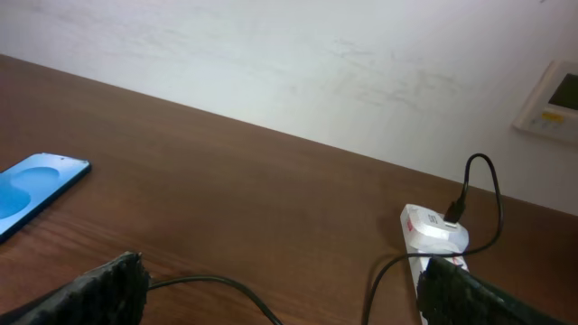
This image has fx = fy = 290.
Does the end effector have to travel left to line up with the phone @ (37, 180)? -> yes
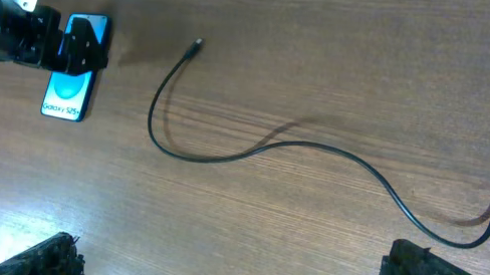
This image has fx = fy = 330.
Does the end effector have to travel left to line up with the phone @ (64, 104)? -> yes
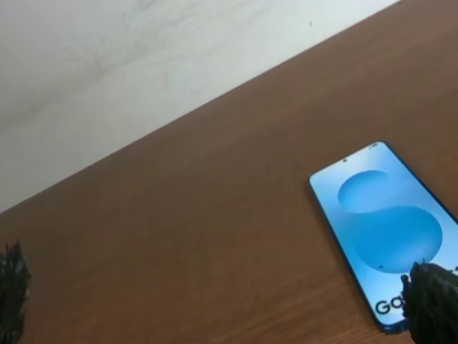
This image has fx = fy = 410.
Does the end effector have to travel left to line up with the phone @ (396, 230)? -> no
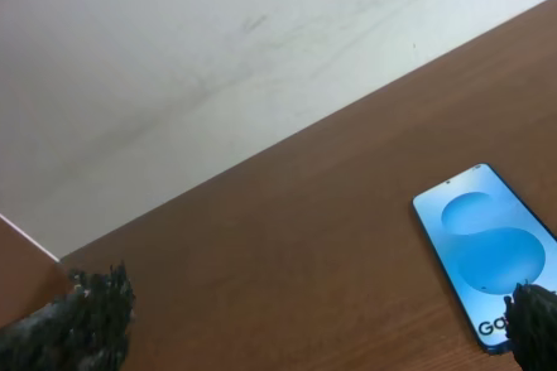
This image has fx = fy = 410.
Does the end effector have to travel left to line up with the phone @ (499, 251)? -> no
